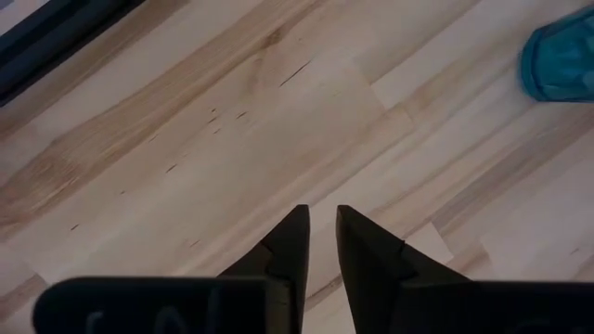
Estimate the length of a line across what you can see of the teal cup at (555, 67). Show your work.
Actual size ≈ 5.7 cm
Opposite edges: (555, 21), (555, 101)
Apparent size = 101 - 21 = 80 px
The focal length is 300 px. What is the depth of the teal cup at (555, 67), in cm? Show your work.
Depth = focal length × actual size / apparent size = 300 × 5.7 / 80 = 21.4 cm
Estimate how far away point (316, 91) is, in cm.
21.4
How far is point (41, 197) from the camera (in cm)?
20.1
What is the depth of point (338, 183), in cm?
22.8
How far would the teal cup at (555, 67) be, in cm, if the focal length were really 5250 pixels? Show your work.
Depth = focal length × actual size / apparent size = 5250 × 5.7 / 80 = 374.1 cm
